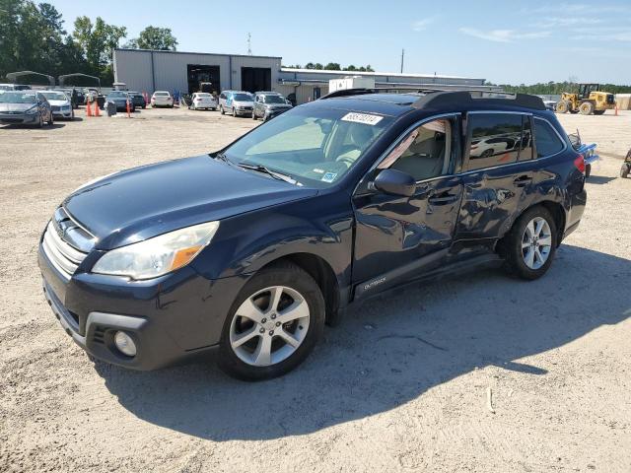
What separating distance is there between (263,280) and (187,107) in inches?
1833

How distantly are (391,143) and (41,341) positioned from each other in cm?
282

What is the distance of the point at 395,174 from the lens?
337cm

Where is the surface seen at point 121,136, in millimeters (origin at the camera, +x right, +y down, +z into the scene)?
(-6990, -3610, 18188)

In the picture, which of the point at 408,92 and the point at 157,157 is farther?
the point at 157,157

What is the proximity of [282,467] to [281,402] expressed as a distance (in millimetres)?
519

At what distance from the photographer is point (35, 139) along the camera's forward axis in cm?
1622

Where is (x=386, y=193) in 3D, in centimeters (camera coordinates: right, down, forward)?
(49, -29, 345)

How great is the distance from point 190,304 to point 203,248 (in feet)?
1.00

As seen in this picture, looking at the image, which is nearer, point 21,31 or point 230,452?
point 230,452

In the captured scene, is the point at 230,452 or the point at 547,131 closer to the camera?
the point at 230,452

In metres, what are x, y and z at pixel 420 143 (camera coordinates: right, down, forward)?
(0.80, -0.71, 3.84)

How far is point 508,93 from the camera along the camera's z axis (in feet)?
15.7

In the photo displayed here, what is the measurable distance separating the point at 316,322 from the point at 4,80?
286ft

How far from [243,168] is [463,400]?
2.25 m

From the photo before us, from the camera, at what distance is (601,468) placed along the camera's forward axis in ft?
8.35

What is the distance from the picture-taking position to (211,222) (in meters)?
2.82

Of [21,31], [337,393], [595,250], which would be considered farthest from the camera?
[21,31]

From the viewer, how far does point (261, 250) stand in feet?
9.43

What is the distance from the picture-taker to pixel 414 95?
4359mm

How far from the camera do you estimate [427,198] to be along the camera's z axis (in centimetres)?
381

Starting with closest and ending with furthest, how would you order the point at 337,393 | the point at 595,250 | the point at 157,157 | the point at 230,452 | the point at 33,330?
the point at 230,452 < the point at 337,393 < the point at 33,330 < the point at 595,250 < the point at 157,157

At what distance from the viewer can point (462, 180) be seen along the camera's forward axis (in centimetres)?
407
